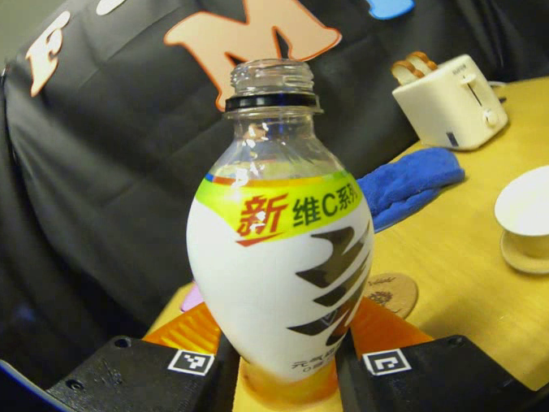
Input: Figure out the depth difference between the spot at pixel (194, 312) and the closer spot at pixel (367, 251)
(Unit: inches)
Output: Approximately 1.2 in
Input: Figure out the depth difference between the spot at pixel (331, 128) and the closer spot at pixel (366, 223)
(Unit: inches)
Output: Approximately 21.1 in
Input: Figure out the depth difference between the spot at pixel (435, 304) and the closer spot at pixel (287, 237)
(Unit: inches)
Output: Approximately 4.6 in
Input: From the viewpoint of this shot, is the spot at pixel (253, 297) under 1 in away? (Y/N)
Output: N
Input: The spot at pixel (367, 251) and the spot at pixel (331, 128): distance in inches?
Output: Approximately 23.5 in
